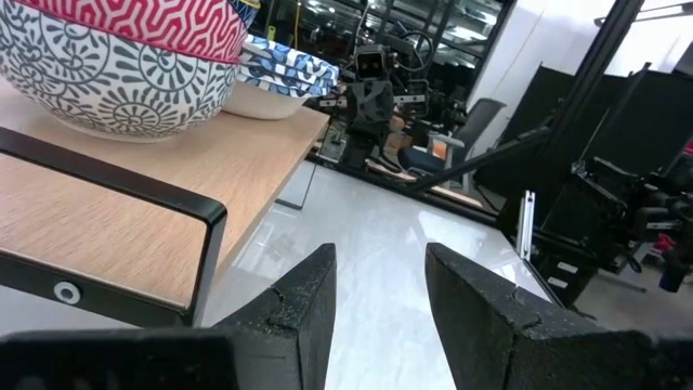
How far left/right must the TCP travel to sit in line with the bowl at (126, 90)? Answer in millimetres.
112 millimetres left
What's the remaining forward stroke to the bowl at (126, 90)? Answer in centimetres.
6.9 centimetres
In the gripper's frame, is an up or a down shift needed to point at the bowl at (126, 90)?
up
